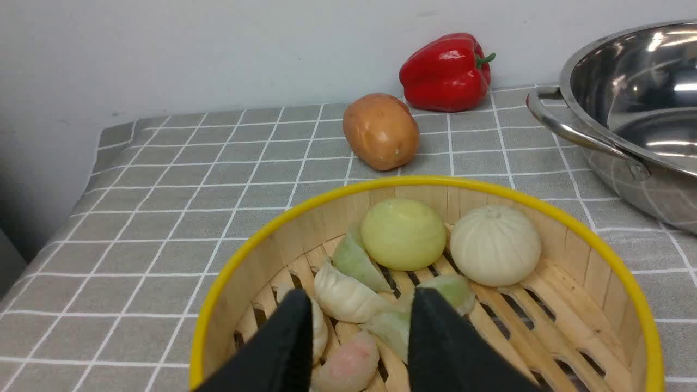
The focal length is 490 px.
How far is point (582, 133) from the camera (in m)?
0.329
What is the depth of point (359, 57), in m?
0.538
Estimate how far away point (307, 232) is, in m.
0.342
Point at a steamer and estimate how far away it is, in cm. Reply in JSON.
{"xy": [326, 217], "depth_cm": 34.7}
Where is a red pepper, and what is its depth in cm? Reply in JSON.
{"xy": [443, 70], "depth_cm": 47.7}
